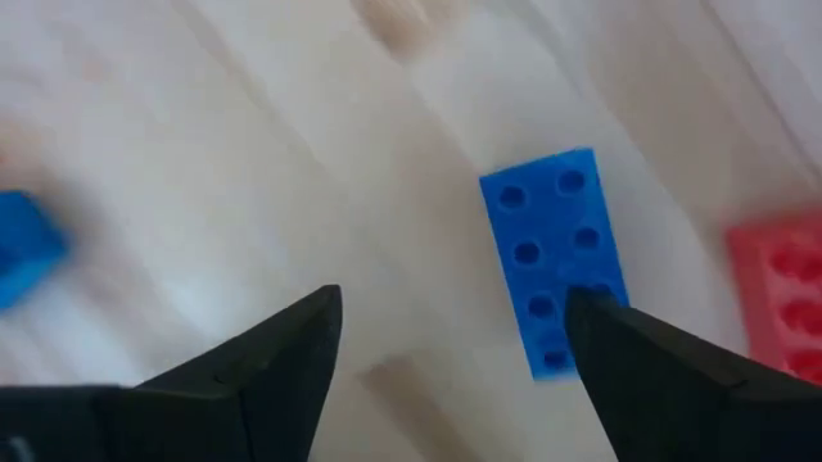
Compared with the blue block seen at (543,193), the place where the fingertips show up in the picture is lower.
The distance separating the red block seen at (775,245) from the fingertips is 3.6 in.
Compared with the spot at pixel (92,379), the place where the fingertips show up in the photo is higher.
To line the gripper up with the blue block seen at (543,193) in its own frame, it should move 0.9 in right and 1.1 in up.
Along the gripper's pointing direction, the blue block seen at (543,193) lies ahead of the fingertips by 0.4 in.
